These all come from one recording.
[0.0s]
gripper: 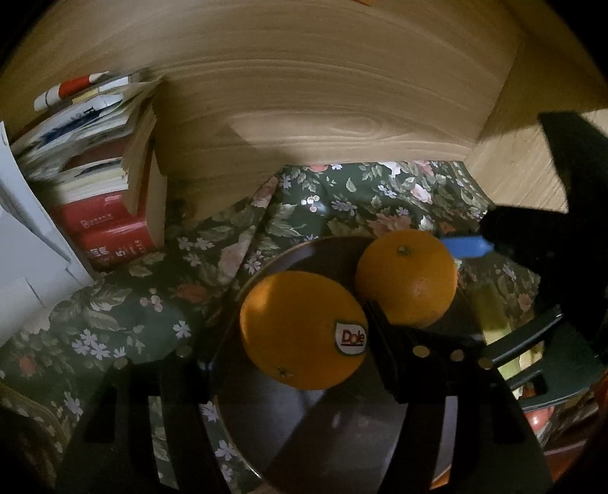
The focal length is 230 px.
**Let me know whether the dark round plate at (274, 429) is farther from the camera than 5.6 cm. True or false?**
true

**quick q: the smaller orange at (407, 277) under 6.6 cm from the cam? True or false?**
false

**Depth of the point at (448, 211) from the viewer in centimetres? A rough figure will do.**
27 cm

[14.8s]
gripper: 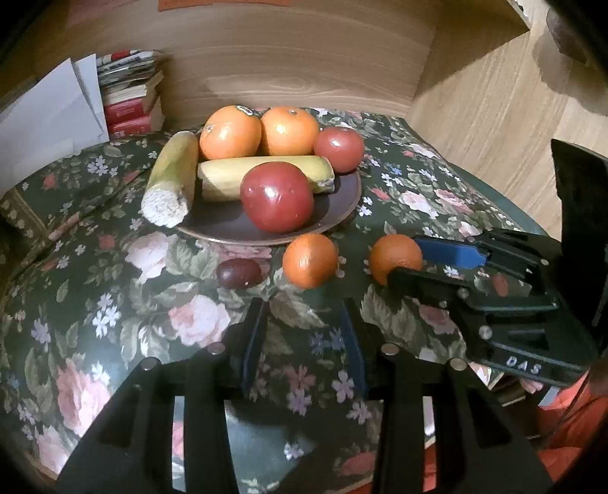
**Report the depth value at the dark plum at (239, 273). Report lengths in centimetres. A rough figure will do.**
13 cm

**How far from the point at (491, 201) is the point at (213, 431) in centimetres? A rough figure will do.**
45 cm

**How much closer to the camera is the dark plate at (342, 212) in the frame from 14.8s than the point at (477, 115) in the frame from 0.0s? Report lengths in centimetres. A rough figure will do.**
10 cm

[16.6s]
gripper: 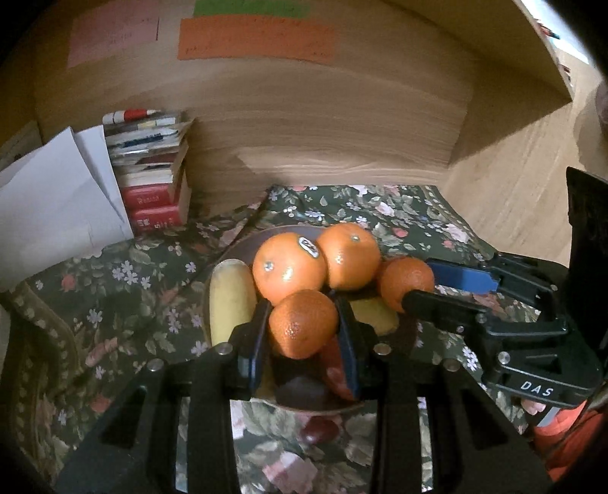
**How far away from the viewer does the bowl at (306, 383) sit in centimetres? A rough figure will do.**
15 cm

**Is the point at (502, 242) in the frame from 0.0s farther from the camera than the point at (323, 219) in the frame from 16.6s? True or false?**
false

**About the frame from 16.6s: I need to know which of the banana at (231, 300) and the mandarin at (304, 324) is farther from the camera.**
the banana

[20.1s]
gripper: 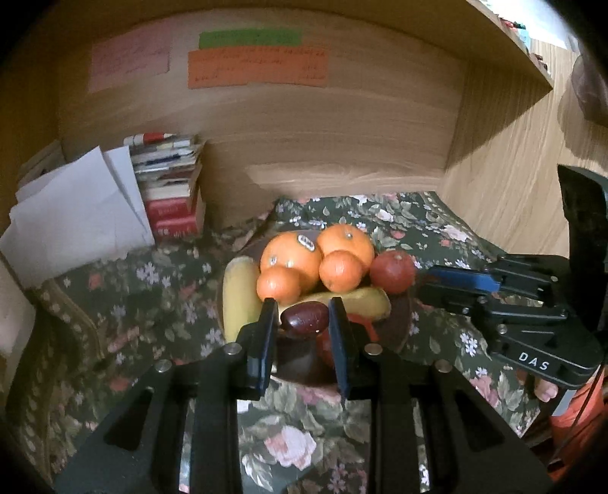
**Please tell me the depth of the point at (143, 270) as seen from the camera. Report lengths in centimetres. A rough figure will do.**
22 cm

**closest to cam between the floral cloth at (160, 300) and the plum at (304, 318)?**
the plum

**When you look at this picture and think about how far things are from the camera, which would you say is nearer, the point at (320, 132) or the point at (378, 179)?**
the point at (320, 132)

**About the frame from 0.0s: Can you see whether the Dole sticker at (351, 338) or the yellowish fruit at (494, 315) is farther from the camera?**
the yellowish fruit

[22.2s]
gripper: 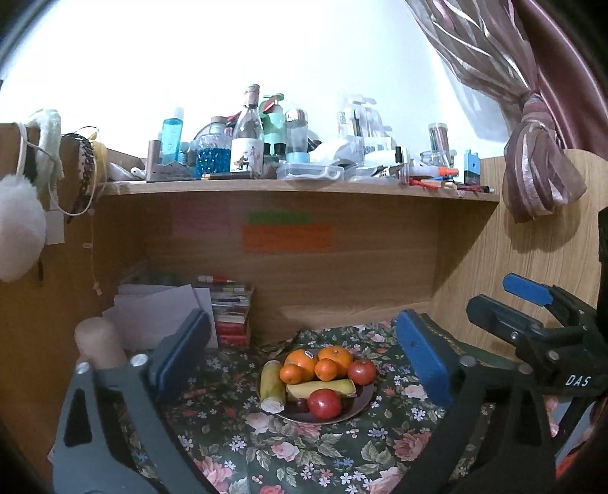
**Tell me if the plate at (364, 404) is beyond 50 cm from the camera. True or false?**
false

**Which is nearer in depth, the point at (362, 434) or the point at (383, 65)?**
the point at (362, 434)

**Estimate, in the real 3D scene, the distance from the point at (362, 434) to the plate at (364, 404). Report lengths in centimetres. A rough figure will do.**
5 cm

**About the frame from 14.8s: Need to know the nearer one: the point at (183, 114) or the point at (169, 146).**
the point at (169, 146)

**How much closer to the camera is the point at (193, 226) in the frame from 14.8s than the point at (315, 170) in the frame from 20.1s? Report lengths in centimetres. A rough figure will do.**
25 cm

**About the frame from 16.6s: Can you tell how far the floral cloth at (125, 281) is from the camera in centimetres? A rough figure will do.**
18 cm

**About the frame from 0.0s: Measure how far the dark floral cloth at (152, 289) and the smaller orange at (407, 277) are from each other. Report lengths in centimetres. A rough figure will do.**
15 cm

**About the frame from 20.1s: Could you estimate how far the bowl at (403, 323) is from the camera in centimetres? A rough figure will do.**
20 cm

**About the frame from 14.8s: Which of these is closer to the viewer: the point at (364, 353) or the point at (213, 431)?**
the point at (213, 431)

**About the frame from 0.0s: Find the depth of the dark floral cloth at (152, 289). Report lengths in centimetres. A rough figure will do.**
12 cm

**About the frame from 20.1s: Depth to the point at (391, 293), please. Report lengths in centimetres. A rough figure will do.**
22 cm

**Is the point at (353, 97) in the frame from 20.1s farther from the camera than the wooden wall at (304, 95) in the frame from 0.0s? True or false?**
true

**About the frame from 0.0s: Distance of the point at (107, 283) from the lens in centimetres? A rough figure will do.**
11 cm

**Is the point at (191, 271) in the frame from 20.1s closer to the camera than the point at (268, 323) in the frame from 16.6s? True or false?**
false

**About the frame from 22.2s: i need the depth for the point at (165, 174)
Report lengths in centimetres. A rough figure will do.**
30 cm

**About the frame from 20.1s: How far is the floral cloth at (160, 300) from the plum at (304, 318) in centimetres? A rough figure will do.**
19 cm

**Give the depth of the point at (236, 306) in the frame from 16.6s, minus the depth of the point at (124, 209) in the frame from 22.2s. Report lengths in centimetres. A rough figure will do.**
-24 cm

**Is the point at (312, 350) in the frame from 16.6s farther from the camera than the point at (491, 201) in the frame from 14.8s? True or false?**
false

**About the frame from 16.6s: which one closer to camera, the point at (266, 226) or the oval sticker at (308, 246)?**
the oval sticker at (308, 246)

